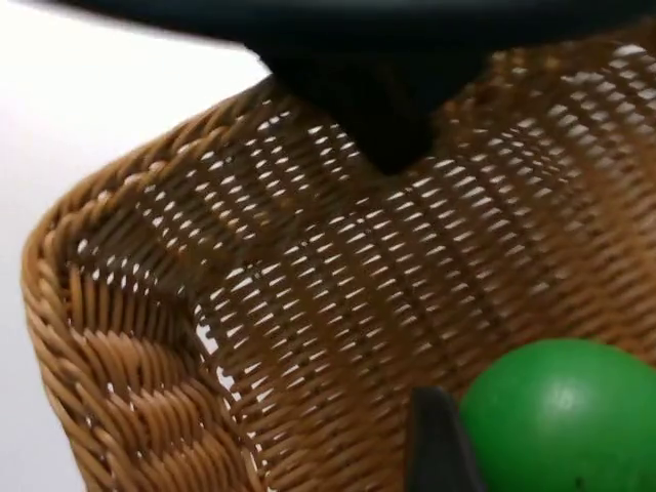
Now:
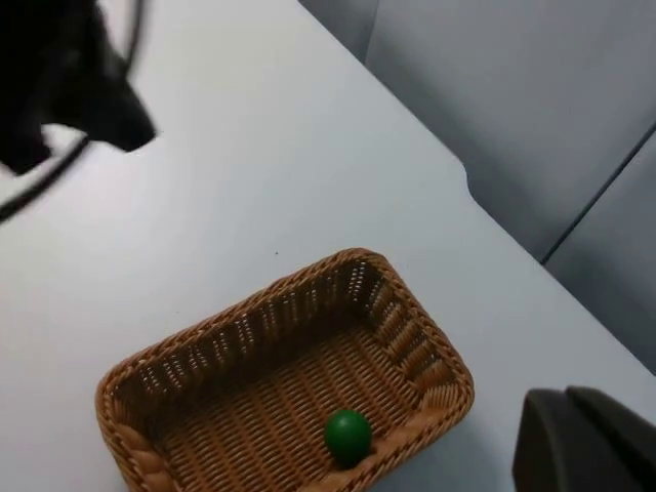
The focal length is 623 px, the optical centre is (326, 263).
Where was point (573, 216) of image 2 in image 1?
out of view
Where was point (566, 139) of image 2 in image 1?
out of view
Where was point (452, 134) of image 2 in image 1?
out of view
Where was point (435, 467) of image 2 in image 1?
out of view
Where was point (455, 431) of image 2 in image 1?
out of view
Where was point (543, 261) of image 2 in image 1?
out of view
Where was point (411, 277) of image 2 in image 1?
out of view
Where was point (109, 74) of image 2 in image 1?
moved
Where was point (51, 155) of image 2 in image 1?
out of view
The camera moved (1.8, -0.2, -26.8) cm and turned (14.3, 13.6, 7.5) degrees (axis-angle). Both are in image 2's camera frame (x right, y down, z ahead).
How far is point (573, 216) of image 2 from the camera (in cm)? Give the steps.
Match in image 1: out of view, so can't triangulate
Depth ~ 73.4 cm
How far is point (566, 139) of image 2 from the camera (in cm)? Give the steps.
Match in image 1: out of view, so can't triangulate
Depth ~ 69.1 cm
